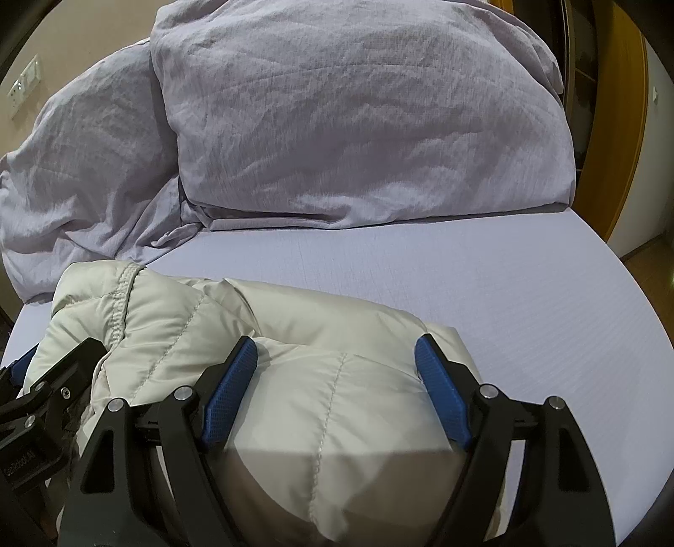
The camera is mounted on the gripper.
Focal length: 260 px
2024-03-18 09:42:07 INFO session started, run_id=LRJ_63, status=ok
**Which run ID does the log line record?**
The log line records the run ID LRJ_63.

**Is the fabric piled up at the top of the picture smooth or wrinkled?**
The fabric there is wrinkled.

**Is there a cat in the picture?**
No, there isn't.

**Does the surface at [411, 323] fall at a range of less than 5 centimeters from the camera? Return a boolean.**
false

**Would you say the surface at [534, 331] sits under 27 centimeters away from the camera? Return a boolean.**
true

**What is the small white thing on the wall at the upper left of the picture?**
It looks like a white wall socket or switch plate.

